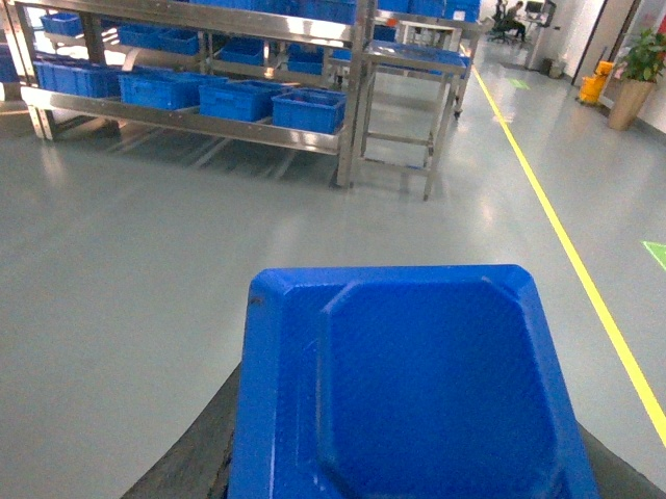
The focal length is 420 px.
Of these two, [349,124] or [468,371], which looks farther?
[349,124]

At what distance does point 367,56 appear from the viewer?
216.9 centimetres

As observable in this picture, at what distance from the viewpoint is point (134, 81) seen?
2285 mm

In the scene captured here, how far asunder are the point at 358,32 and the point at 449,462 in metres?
2.338

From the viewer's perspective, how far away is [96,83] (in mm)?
2354

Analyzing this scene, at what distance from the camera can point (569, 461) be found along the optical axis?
0.205 feet

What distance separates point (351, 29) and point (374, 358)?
7.454ft

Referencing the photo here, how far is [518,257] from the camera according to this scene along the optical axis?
7.020ft

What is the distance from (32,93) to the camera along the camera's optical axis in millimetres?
2412

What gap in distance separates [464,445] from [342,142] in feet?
8.068

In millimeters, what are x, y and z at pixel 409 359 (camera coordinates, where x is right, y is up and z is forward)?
(10, -15, 65)

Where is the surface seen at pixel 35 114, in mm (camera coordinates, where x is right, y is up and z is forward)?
(-1888, 896, 2568)

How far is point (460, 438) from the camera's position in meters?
0.063

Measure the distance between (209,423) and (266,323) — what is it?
0.063ft

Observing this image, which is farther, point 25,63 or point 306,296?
point 25,63

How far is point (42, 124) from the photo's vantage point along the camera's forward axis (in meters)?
2.612

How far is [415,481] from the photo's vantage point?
6.2 cm

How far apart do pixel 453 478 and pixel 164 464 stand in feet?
0.145

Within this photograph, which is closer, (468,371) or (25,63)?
(468,371)

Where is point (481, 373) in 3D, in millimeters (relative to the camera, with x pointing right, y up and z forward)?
(21, -18, 65)

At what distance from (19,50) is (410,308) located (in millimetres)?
3178
